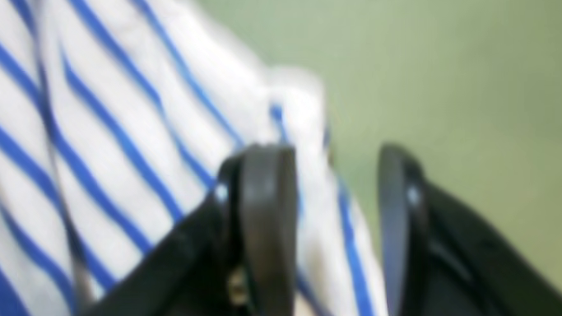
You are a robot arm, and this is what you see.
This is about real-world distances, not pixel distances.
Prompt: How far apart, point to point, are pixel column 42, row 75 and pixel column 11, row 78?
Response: 0.011 meters.

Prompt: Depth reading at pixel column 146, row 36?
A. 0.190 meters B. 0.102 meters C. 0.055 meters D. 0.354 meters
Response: A.

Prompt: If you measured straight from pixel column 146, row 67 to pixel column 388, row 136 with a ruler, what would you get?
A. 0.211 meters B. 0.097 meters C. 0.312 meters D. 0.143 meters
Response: B.

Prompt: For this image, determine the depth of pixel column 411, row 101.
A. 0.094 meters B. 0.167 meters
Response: B.

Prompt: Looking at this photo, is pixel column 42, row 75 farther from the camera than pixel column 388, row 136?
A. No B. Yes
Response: B.

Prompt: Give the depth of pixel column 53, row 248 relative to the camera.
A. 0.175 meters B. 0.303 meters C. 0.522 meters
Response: A.

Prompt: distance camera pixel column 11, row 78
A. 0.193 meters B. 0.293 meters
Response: A.

